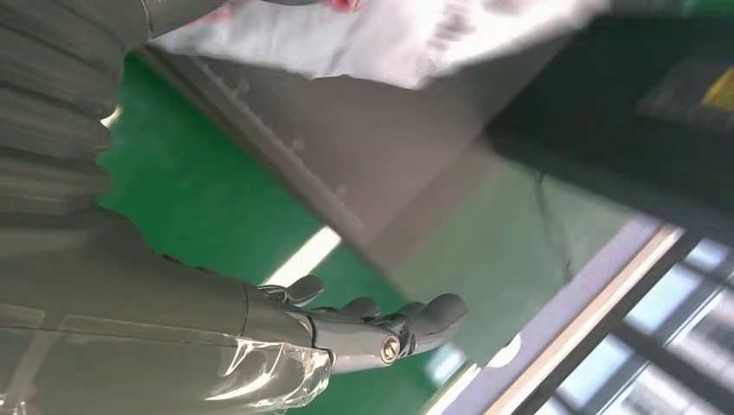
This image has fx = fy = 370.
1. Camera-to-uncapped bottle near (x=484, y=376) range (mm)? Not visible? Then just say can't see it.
can't see it
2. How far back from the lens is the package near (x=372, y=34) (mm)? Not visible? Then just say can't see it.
191 mm
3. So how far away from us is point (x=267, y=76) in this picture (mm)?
179 mm
